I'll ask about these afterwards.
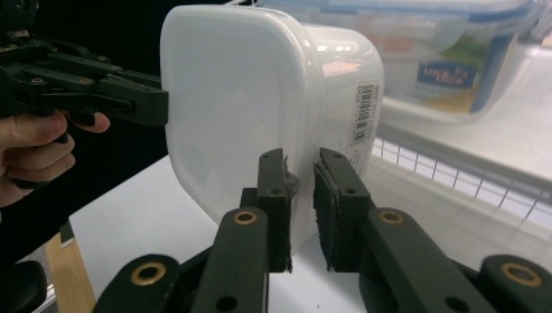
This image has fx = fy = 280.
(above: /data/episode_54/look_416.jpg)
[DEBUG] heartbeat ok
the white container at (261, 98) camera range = 12.8 centimeters
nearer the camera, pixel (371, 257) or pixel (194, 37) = pixel (371, 257)
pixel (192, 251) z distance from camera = 38.8 centimeters
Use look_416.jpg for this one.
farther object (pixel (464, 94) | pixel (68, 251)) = pixel (68, 251)
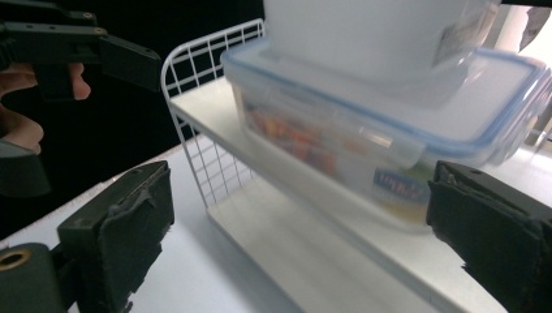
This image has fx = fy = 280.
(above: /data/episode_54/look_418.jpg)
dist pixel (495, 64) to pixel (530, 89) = 3.1 centimeters
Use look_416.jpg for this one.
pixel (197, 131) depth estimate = 18.3 centimeters
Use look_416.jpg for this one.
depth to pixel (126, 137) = 119.2 centimeters
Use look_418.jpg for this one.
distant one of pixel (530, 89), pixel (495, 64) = pixel (495, 64)
